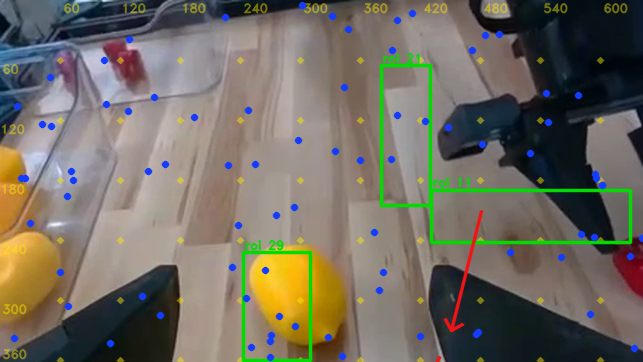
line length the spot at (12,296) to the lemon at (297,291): 0.19 metres
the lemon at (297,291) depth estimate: 0.25 metres
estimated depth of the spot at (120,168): 0.41 metres
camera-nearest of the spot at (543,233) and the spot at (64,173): the spot at (543,233)
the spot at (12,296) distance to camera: 0.28 metres
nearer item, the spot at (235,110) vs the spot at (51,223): the spot at (51,223)
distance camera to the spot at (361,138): 0.40 metres
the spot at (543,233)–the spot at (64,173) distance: 0.39 metres
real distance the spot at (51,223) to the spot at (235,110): 0.19 metres
